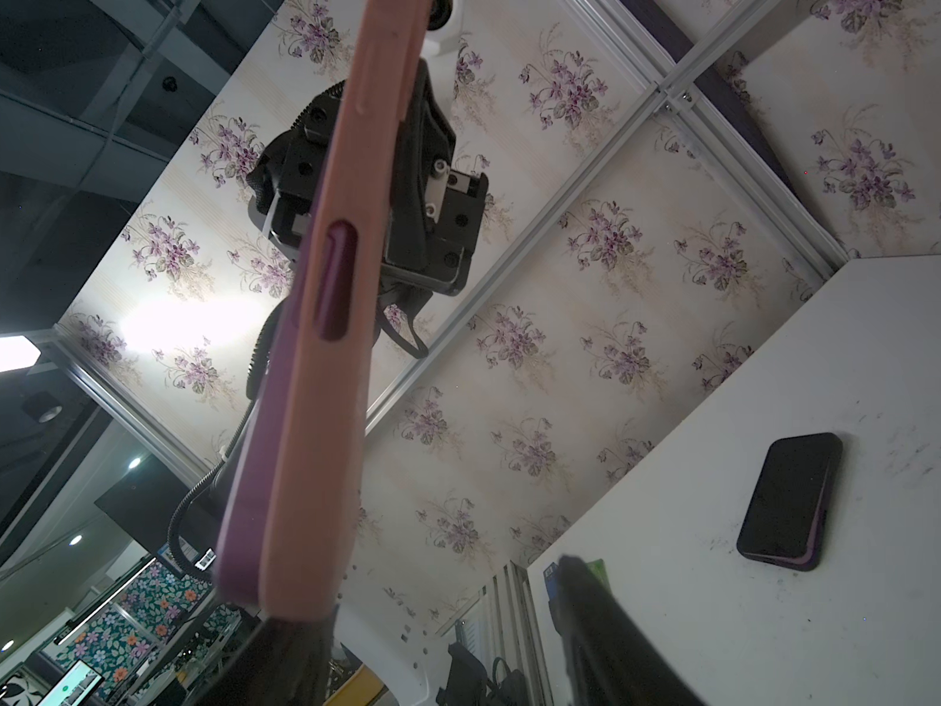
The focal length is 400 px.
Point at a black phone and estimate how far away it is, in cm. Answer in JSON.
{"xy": [793, 500], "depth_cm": 41.6}
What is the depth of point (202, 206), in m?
0.70
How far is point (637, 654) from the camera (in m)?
0.07
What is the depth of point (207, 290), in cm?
72.8
